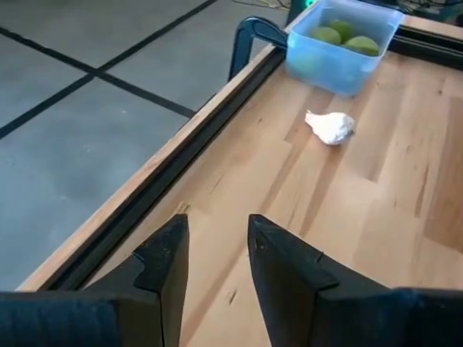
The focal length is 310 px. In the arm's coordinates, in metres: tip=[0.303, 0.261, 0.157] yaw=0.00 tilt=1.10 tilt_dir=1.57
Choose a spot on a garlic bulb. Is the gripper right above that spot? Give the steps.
Garlic bulb: pixel (331, 125)
Where the gripper would land: below the picture
Error right in the picture ≈ 0.151 m
Error up in the picture ≈ 0.232 m
Picture right, in the arm's axes = (cos(yaw), sin(yaw)) = (cos(0.00), sin(0.00)) = (1.000, 0.000)
Picture up, in the arm's axes = (-sin(yaw), cos(yaw)) = (0.000, 1.000)
Move = error right · picture right + error up · picture up = 0.151 · (1.000, 0.000) + 0.232 · (0.000, 1.000) = (0.151, 0.232) m
Target = tip + move = (0.303, 0.261) + (0.151, 0.232) = (0.454, 0.493) m
Length of the move = √(0.151² + 0.232²) = 0.277 m
Lined up (within 0.02 m)? 0.277 ≥ 0.02, so no
